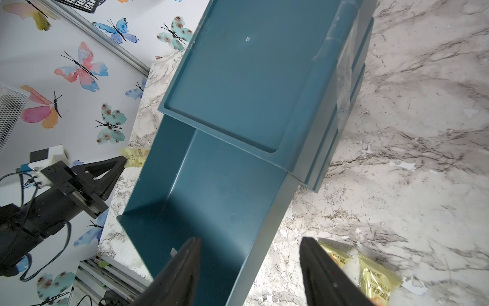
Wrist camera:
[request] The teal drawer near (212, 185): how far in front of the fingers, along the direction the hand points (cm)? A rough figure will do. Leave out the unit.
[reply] 13
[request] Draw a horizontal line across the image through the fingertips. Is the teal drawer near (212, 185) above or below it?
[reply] Above
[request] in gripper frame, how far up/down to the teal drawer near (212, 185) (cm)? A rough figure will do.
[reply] 6 down
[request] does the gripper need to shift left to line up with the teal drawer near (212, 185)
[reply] Yes
